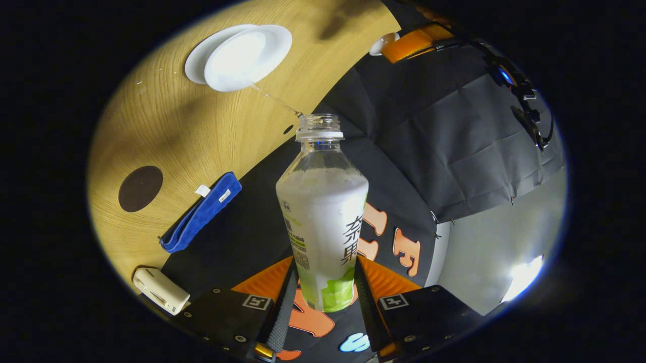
In camera coordinates, pixel column 369, row 205 has a depth of 696 mm.
Between pixel column 368, row 97 and pixel column 200, row 128, the one that comes first in depth is pixel column 200, row 128.
Along the camera's viewing axis, pixel column 398, row 160 is 857 mm out.
The estimated distance from pixel column 240, row 218 to pixel column 368, row 97 is 829 mm.
The distance from pixel column 369, row 205 to pixel column 200, row 128 is 684 mm.
Depth comparison of pixel column 337, row 307 and pixel column 394, row 265: the farther is pixel column 394, row 265.
